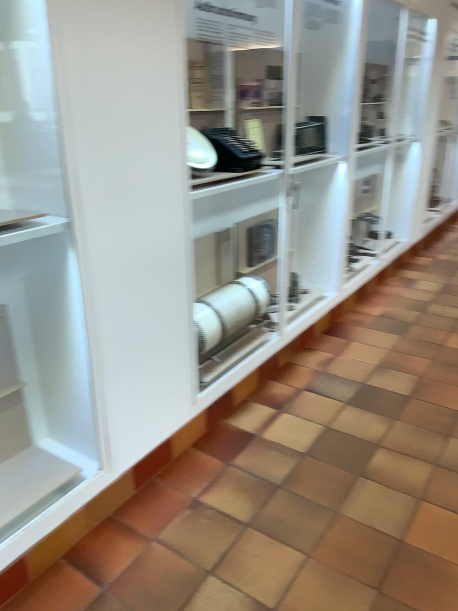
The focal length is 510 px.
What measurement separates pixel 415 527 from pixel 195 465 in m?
0.92

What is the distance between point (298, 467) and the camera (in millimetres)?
2211

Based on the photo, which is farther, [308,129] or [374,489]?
[308,129]

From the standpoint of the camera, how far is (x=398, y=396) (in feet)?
8.97

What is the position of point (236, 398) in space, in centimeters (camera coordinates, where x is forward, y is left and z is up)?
(273, -4, -54)

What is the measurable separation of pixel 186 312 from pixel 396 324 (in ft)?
6.61

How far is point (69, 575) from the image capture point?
5.64ft

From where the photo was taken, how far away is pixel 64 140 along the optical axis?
5.20 ft

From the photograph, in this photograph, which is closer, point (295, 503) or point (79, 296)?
point (79, 296)

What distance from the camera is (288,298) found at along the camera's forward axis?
3648 millimetres

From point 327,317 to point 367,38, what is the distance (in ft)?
6.01

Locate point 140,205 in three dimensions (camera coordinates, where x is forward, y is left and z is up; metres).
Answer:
(1.86, 0.32, 0.34)

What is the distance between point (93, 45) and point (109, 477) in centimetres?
155

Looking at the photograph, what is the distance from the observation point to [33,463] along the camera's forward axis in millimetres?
1963

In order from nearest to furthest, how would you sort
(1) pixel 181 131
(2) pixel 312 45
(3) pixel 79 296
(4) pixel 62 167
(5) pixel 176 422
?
(4) pixel 62 167
(3) pixel 79 296
(1) pixel 181 131
(5) pixel 176 422
(2) pixel 312 45

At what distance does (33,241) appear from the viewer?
178cm

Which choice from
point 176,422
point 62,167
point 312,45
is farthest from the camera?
point 312,45

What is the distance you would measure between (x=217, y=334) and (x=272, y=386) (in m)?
0.47

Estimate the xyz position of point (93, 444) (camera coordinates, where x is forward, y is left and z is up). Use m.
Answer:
(1.97, 0.53, -0.57)

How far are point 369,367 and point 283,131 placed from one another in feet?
5.02

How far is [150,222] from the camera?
1.93m

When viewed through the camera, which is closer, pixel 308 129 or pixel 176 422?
pixel 176 422

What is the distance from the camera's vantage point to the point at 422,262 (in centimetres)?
494
